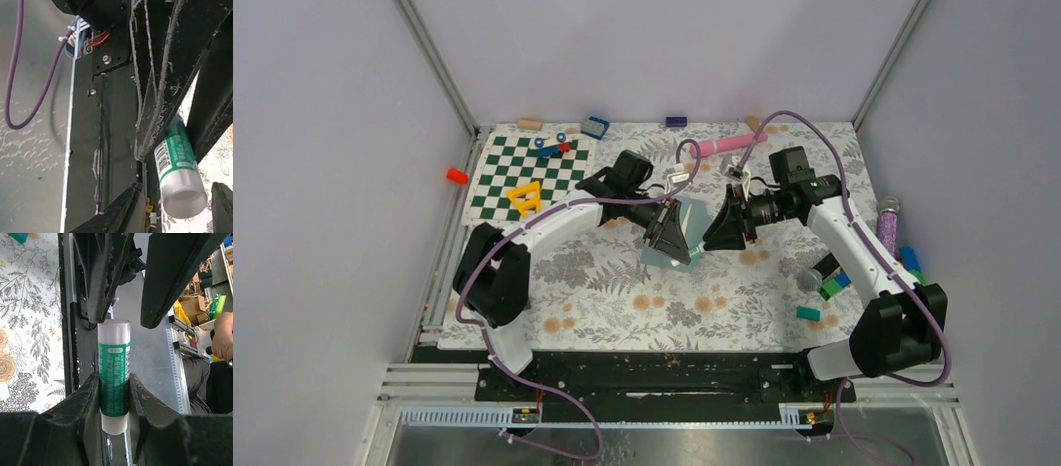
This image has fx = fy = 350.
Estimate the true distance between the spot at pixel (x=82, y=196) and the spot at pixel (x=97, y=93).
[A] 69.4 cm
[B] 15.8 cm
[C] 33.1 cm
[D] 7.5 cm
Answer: B
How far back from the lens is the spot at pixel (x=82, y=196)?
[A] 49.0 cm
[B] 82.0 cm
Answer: A
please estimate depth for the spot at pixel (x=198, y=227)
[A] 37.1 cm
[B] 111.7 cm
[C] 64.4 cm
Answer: A
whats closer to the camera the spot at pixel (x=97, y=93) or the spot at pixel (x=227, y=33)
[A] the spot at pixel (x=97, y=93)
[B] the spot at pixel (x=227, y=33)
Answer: B
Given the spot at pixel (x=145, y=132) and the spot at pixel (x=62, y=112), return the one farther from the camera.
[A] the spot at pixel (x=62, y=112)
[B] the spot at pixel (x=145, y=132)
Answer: A
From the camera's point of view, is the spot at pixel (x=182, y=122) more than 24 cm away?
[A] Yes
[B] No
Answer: B
